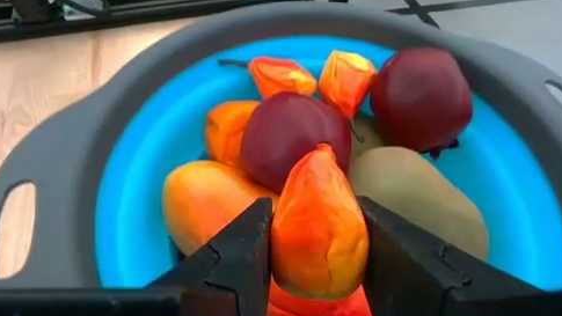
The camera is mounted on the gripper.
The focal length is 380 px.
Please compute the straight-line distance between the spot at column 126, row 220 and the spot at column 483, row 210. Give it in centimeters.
Estimated: 15.7 centimeters.

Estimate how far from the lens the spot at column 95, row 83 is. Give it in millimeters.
452 millimeters from the camera.

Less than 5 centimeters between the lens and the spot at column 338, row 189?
no

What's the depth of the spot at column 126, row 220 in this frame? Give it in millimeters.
Looks like 146 millimeters.

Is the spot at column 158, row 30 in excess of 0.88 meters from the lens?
no

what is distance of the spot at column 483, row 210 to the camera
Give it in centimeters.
17.6 centimeters or so.

